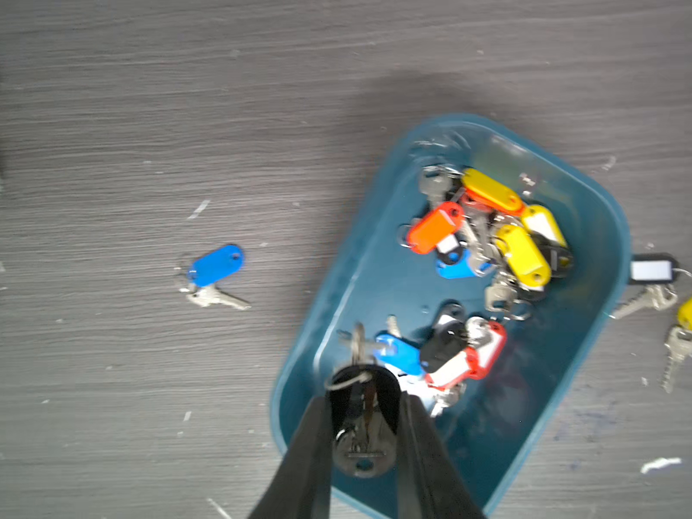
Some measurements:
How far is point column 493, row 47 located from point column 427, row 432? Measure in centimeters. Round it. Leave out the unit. 27
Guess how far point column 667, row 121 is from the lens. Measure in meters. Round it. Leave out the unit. 0.22
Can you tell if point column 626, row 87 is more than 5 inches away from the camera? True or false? True.
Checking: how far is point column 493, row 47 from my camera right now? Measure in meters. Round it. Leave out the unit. 0.22
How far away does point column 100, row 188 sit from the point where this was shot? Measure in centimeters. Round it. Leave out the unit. 26
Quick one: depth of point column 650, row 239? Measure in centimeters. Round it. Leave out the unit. 23
